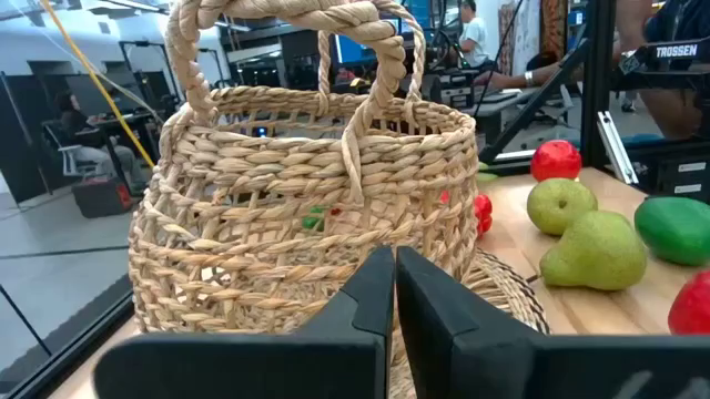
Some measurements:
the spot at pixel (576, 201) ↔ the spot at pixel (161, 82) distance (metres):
5.3
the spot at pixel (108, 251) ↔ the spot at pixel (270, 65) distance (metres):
2.3
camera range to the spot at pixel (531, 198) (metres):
0.5
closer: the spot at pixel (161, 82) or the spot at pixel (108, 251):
spot at pixel (108, 251)
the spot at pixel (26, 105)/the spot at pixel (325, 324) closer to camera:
spot at pixel (325, 324)
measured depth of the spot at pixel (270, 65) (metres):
3.7
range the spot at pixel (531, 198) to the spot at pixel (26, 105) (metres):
5.0
